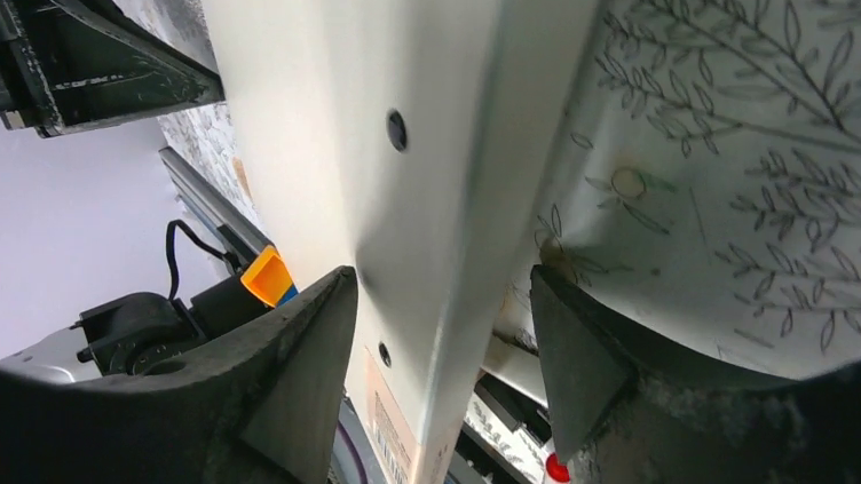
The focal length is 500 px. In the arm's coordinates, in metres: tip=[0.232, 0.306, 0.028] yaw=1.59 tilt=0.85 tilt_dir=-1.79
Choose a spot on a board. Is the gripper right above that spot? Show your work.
Board: at (333, 49)
Spot straight below the gripper: (442, 275)
Gap right in the image ≈ -0.034 m
Gap up in the image ≈ 0.062 m
Image right, in the arm's axes = (cos(yaw), sin(yaw)) = (cos(1.59), sin(1.59)) = (-0.019, 1.000)
Image up, in the arm's axes = (-sin(yaw), cos(yaw)) = (-1.000, -0.019)
Move = gap right × image right + gap up × image up = -0.034 × (-0.019, 1.000) + 0.062 × (-1.000, -0.019) = (-0.061, -0.035) m
New position = tip + move = (0.232, 0.306) + (-0.061, -0.035) = (0.171, 0.271) m
Distance to move = √((-0.061)² + (-0.035)²) = 0.070 m
Lined up (within 0.02 m)? 0.070 ≥ 0.02, so no
